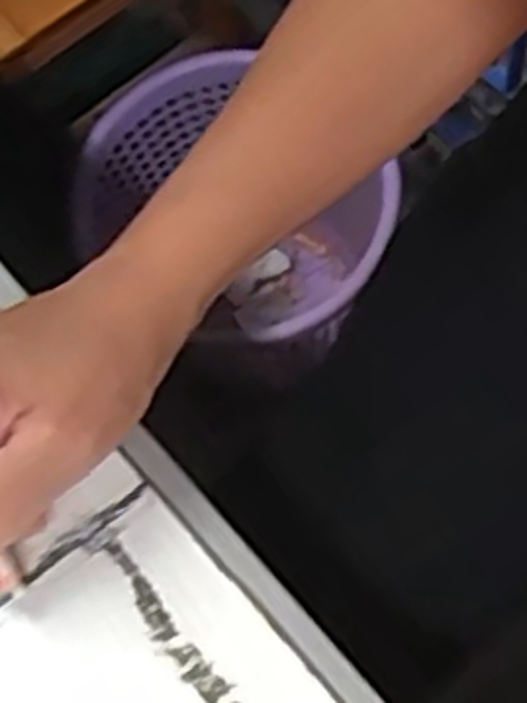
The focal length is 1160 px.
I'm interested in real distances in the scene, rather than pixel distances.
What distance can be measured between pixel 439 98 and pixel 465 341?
0.519ft

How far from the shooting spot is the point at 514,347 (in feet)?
1.837

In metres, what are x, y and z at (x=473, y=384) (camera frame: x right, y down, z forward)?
(0.102, 0.016, 0.563)

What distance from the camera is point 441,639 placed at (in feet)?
1.796

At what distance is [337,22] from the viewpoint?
0.406 metres

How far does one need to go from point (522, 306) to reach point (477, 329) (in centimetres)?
2.5

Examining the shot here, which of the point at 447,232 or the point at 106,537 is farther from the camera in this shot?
the point at 447,232

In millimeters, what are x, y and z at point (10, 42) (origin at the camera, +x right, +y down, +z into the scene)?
(-187, -230, 855)

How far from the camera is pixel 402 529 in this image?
553mm

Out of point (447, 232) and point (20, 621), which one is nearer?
point (20, 621)

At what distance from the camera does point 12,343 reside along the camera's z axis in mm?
364

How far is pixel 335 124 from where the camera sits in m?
0.416

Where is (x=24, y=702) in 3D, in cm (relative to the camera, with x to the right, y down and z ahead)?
(-7.6, 11.2, 39.1)

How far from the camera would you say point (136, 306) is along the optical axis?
38.8 cm

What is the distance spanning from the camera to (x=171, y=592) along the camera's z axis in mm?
397

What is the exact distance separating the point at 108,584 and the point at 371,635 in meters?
0.185

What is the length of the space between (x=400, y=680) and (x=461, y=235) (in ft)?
0.697

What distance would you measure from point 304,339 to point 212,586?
517 millimetres

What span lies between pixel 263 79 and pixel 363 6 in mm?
45

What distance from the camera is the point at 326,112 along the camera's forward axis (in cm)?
41.2
